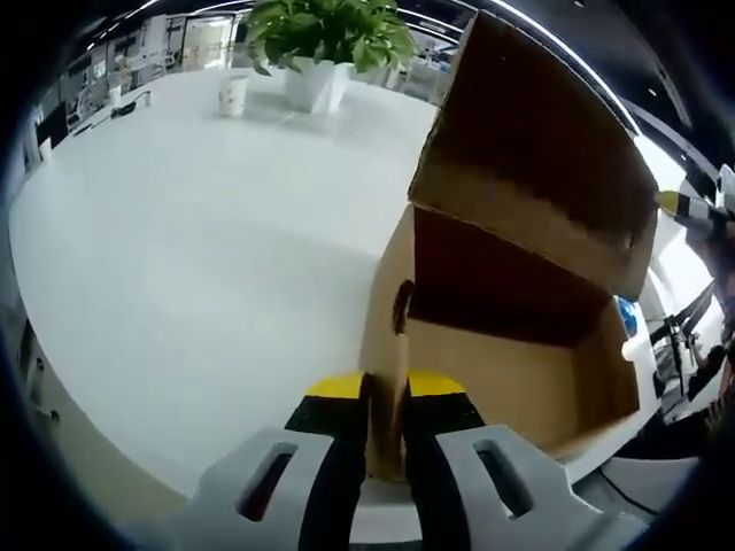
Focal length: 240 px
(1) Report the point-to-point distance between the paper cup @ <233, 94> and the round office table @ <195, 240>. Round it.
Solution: 34 centimeters.
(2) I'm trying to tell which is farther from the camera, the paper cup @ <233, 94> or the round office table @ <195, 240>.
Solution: The paper cup.
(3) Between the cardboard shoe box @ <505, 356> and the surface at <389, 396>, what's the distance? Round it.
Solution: 16 centimeters.
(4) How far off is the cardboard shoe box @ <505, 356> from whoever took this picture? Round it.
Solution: 20 centimeters.
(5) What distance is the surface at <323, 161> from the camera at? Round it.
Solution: 32 centimeters.
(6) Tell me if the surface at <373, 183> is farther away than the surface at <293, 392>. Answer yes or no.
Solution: Yes.
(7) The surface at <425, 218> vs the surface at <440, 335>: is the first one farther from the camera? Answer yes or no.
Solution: No.
